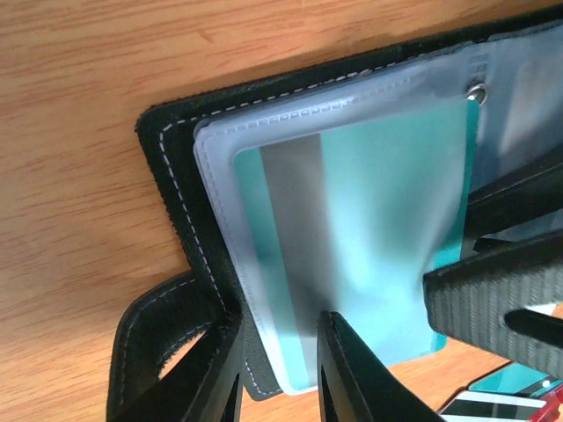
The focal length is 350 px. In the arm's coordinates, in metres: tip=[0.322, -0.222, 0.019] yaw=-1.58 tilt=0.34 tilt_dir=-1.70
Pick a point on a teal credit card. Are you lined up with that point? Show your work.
Teal credit card: at (354, 207)
Where the gripper would land: (280, 329)
Error right in the picture ≈ 0.017 m
Error up in the picture ≈ 0.037 m
Picture right, in the arm's axes = (cos(yaw), sin(yaw)) = (cos(-1.58), sin(-1.58)) = (-0.009, -1.000)
Picture up, in the arm's axes = (-sin(yaw), cos(yaw)) = (1.000, -0.009)
Move = error right × picture right + error up × picture up = 0.017 × (-0.009, -1.000) + 0.037 × (1.000, -0.009) = (0.037, -0.017) m
New position = tip + move = (0.322, -0.222) + (0.037, -0.017) = (0.359, -0.239) m
Distance to move = √(0.037² + (-0.017)²) = 0.041 m
Lined up (within 0.02 m)? 0.041 ≥ 0.02, so no
